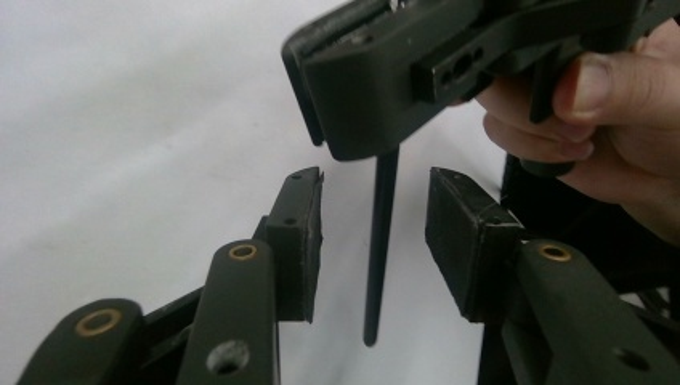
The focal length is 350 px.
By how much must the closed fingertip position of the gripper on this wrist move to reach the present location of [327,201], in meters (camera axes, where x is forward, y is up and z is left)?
(0.085, -0.003, 0.017)

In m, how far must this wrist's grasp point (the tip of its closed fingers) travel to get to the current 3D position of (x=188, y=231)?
0.081

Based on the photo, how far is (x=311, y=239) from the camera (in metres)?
0.083

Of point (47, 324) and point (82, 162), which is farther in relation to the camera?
point (82, 162)

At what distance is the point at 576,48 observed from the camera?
101 mm

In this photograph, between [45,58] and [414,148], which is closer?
[45,58]

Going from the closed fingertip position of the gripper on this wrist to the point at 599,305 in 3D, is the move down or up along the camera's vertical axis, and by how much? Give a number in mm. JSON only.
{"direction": "down", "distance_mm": 17}

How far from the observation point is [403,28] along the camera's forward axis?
0.064 meters

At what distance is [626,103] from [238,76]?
178 mm

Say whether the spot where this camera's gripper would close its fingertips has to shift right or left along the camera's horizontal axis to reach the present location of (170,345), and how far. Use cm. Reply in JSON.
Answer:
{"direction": "left", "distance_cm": 4.0}

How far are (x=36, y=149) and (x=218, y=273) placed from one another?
111 mm

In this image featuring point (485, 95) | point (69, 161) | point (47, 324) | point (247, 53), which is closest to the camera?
point (47, 324)

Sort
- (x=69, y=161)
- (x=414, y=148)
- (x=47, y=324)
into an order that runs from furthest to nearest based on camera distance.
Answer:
(x=414, y=148) → (x=69, y=161) → (x=47, y=324)

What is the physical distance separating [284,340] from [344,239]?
0.063m

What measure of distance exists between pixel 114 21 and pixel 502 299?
0.203 m

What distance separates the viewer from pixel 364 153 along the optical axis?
0.235 ft

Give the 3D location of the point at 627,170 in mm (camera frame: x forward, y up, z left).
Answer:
(162, 10, -135)

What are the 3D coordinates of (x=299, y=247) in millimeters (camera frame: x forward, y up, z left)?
(75, -12, 9)

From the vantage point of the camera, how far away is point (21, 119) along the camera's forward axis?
12.7 cm

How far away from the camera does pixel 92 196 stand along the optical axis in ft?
0.422

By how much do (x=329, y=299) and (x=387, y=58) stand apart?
0.426 feet

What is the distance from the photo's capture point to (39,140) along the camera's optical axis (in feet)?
0.416

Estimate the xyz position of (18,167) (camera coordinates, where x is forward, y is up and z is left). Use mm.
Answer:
(120, 9, 111)

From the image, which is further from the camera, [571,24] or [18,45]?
[18,45]

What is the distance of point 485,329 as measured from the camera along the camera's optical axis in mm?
225

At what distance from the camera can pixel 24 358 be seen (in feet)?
0.330

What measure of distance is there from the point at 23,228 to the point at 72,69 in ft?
0.237
